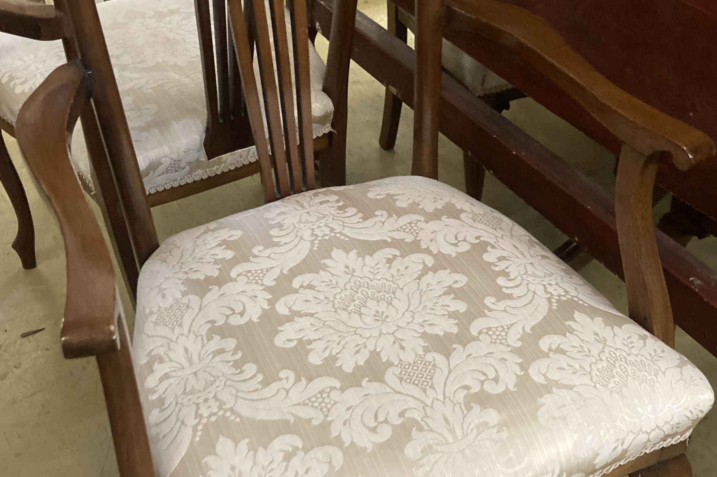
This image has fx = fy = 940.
Depth to the upholstered seat cushion at (x=374, y=391), please. (Unit: inches)
35.0
In terms of distance from the camera, does pixel (x=711, y=452) exceed pixel (x=443, y=437)? Return a boolean.
true
Report the point-to-point distance between pixel (x=443, y=437) and the upholstered seat cushion at (x=374, y=391). (Unit: inches)
3.1
Give me the range from the camera to pixel (x=647, y=283). (Unit: inches)
38.5
